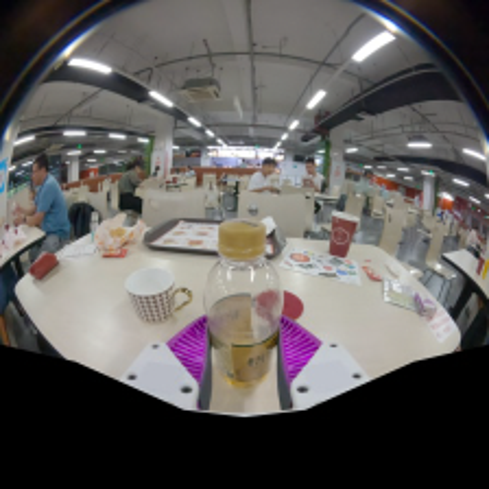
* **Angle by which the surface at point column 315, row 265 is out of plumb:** 87°
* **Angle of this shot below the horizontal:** 22°
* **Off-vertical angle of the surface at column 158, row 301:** 4°
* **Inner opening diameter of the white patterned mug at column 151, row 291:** 3.0 inches
